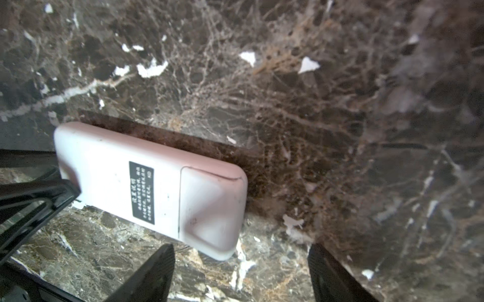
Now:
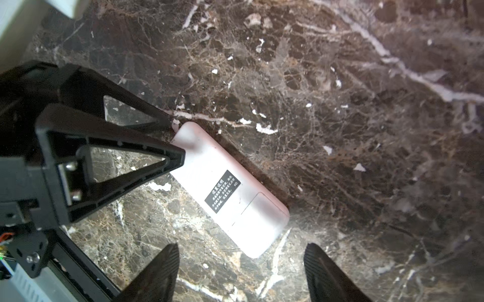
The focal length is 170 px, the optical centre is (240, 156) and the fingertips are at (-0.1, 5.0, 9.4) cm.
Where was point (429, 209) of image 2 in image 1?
[450, 88]
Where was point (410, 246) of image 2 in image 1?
[425, 166]
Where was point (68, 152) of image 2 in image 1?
out of view
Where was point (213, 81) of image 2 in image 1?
[56, 27]
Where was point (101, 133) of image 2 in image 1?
out of view
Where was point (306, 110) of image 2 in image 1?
[191, 1]
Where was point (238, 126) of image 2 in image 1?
[117, 83]
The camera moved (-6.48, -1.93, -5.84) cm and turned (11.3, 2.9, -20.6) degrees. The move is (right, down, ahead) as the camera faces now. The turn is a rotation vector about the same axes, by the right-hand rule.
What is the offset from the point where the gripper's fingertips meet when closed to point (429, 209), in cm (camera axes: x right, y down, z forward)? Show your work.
Same point in image 1: (450, 88)
Lens distortion: small, but non-square pixels can throw off triangulation
Estimated depth: about 13.0 cm
Right of the camera: about 14.6 cm
Down from the camera: about 3.8 cm
Offset = (right, down, depth) - fingertips = (14.6, 3.8, 13.0) - (-0.1, 5.0, 9.4) = (14.7, -1.2, 3.6) cm
If I closed now, would that point be between the fingertips? no
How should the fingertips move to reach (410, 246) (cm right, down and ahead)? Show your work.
Same point in image 1: (425, 166)
Lens distortion: small, but non-square pixels can throw off triangulation
Estimated depth: about 13.3 cm
Right of the camera: about 13.5 cm
Down from the camera: about 6.6 cm
Offset = (right, down, depth) - fingertips = (13.5, 6.6, 13.3) - (-0.1, 5.0, 9.4) = (13.6, 1.6, 3.9) cm
If I closed now, would that point be between the fingertips? no
